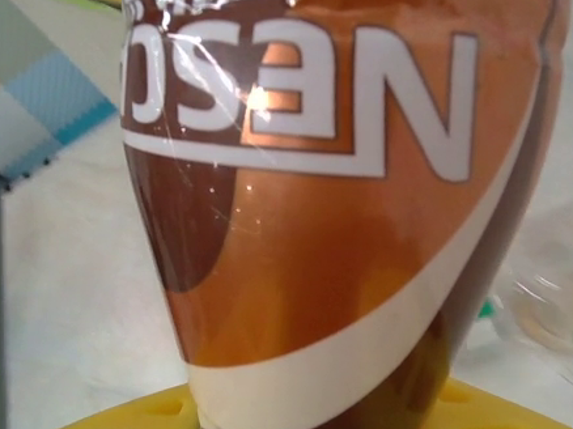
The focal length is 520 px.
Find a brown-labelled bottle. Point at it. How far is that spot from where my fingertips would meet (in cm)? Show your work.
Where the fingertips would meet: pixel (301, 403), depth ~ 9.3 cm
Brown-labelled bottle: pixel (326, 221), depth ~ 5.1 cm
Ahead = object depth - fingertip depth = 5.1 - 9.3 = -4.2 cm
Right of the fingertips ~ 0.2 cm
Down from the fingertips ~ -3.4 cm
Straight-line distance = sqrt(ahead**2 + right**2 + down**2) = sqrt((-4.2)**2 + 0.2**2 + (-3.4)**2) = 5.4 cm
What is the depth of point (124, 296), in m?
0.418
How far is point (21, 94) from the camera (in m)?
0.637
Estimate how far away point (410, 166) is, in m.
0.051
